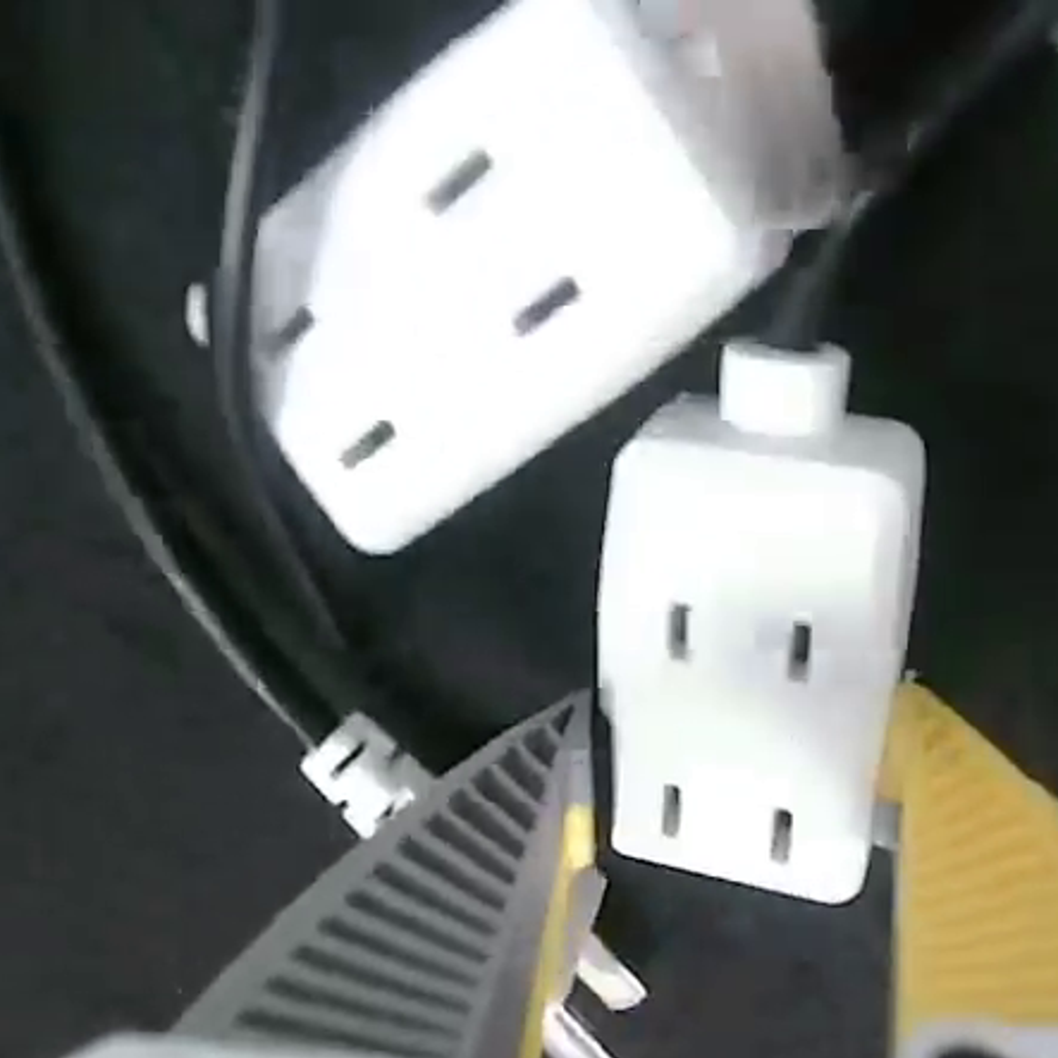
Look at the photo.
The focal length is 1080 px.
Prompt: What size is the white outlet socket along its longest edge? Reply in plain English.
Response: Looks like 56 mm.

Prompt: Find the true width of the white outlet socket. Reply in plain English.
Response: 31 mm, roughly.

